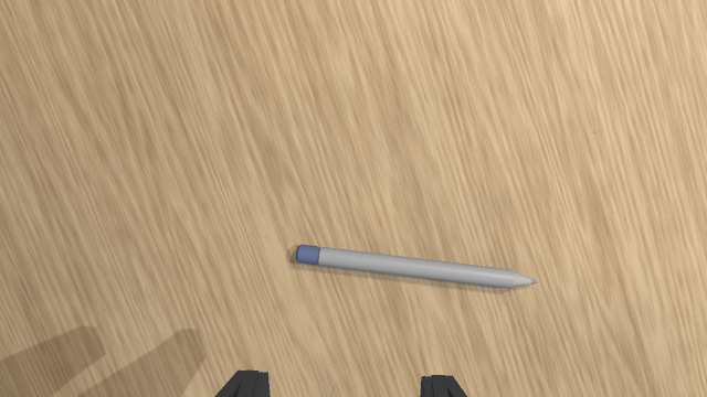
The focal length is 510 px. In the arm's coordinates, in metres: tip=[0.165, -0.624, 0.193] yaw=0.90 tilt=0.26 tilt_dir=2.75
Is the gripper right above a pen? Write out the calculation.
Pen: pixel (411, 267)
Going straight down, the gripper lands at: (375, 255)
Offset right in the image ~ 0.015 m
Offset up in the image ~ -0.004 m
Image right, in the arm's axes = (cos(yaw), sin(yaw)) = (cos(0.90), sin(0.90)) = (0.622, 0.783)
Image up, in the arm's axes = (-sin(yaw), cos(yaw)) = (-0.783, 0.622)
Move = offset right * image right + offset up * image up = 0.015 * (0.622, 0.783) + (-0.004) * (-0.783, 0.622) = (0.012, 0.009) m
New position = tip + move = (0.165, -0.624) + (0.012, 0.009) = (0.177, -0.615) m
Distance to move = sqrt(0.012**2 + 0.009**2) = 0.015 m
Lined up (within 0.02 m)? 0.015 < 0.02, so yes
